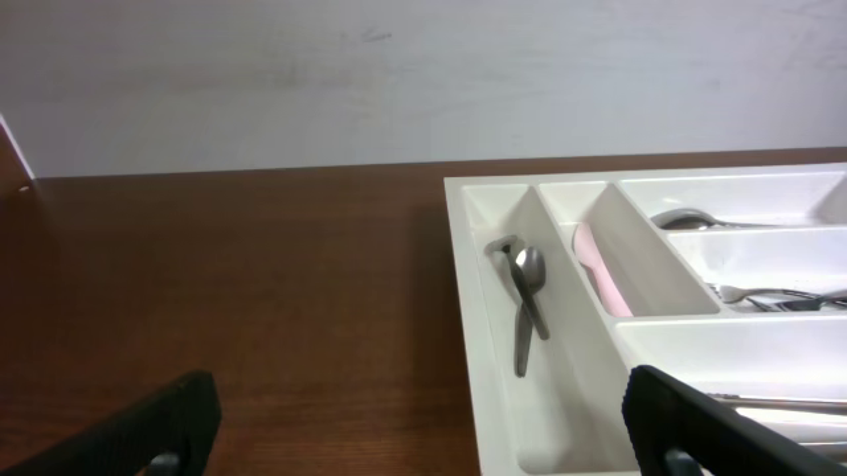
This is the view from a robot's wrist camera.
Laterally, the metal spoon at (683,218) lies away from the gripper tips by 27.1 cm right.
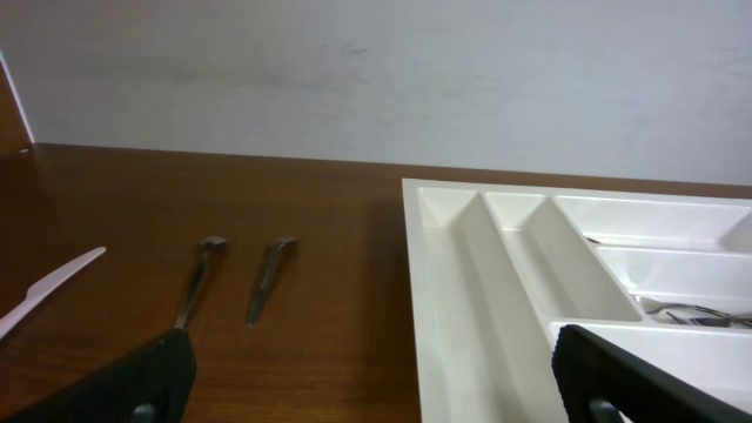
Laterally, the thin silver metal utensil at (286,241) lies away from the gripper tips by 10.1 cm left.
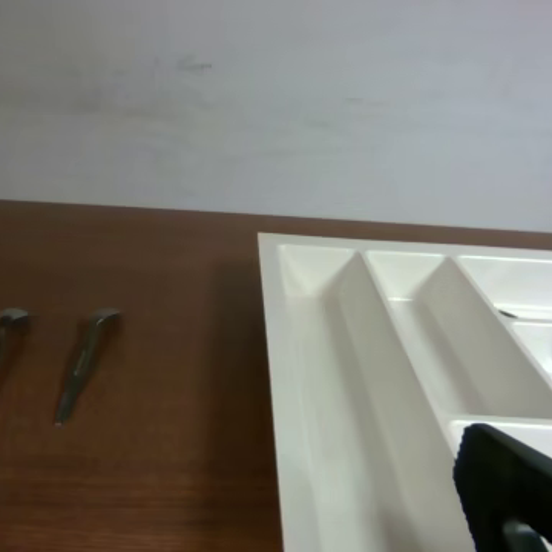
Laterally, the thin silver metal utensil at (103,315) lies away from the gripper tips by 10.3 cm left.
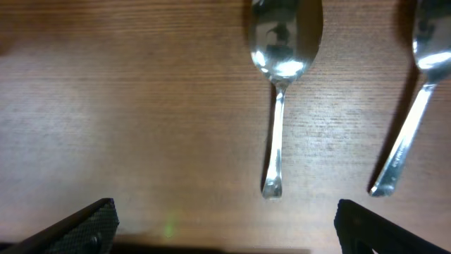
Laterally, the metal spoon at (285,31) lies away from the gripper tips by 3.4 cm right.
